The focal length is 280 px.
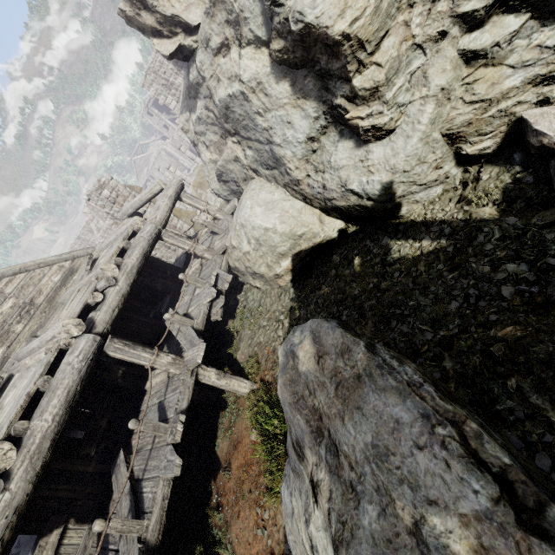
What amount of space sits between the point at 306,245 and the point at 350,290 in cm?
184

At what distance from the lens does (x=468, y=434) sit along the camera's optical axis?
5.47 feet

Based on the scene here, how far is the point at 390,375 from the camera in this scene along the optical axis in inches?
87.7

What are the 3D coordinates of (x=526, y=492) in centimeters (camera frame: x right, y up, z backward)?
(125, -108, -139)

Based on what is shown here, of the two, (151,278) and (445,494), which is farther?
(151,278)

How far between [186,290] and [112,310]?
3.54m

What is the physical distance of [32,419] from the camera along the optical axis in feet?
15.9

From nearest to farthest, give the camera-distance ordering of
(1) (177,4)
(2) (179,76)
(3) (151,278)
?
(1) (177,4) < (3) (151,278) < (2) (179,76)

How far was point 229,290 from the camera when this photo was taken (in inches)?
451

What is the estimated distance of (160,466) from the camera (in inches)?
210

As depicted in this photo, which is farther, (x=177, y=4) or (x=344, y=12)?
(x=177, y=4)

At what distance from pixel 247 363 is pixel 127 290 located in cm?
388

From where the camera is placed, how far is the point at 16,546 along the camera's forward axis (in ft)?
32.3

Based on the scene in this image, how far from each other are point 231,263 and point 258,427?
17.2 feet

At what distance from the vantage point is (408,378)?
2129 millimetres

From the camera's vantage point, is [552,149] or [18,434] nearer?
[552,149]

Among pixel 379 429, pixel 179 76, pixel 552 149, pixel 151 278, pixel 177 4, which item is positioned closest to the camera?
pixel 379 429

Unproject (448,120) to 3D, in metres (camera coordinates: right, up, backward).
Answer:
(2.91, 2.68, -4.72)

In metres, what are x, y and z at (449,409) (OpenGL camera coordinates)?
(1.12, -0.86, -1.81)

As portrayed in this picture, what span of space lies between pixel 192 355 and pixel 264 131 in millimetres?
5897

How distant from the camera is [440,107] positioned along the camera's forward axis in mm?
4609

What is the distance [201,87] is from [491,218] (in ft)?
27.9

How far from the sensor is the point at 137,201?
10.7m
